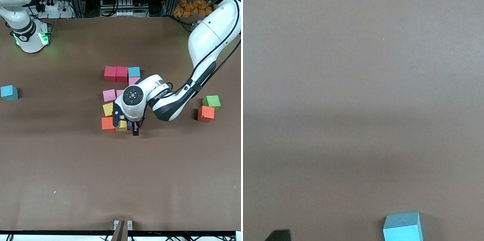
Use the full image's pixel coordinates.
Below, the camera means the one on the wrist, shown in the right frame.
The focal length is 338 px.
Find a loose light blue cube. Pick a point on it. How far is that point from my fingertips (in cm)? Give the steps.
Where the fingertips would meet: at (391, 232), depth ≈ 16.4 cm
Loose light blue cube: at (404, 236), depth ≈ 58.2 cm
Forward = object depth - fingertip depth = 58.2 - 16.4 = 41.8 cm
Right of the fingertips ≈ -0.6 cm
Down from the fingertips ≈ 15.9 cm
Distance = sqrt(forward^2 + right^2 + down^2) = sqrt(41.8^2 + (-0.6)^2 + 15.9^2) = 44.7 cm
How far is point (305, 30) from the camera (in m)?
0.60
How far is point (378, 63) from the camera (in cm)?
60.6
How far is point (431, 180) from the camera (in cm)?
62.7
